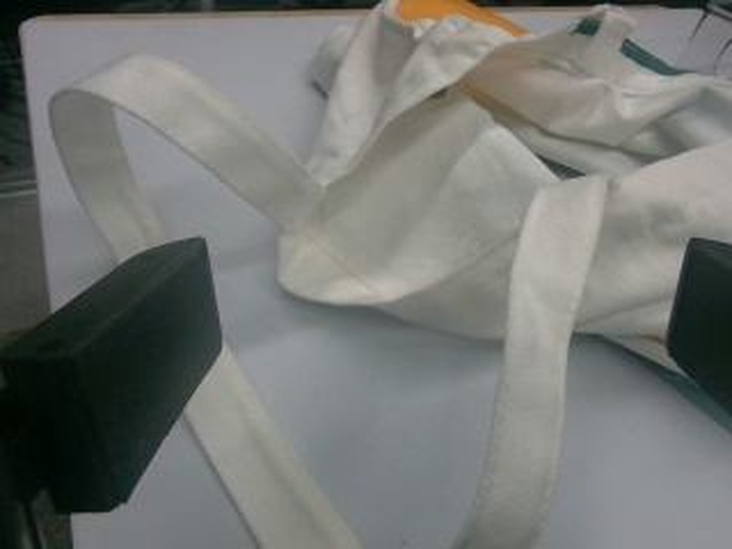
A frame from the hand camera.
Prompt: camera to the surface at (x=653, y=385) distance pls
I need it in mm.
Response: 210 millimeters

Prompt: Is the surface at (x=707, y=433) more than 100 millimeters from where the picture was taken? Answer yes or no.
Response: yes

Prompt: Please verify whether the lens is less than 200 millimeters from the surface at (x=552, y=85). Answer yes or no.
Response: no

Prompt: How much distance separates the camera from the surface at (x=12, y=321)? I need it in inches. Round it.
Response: 38 inches

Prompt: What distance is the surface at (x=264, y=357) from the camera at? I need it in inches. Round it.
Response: 8 inches

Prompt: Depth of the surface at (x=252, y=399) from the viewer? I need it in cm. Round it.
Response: 18 centimeters

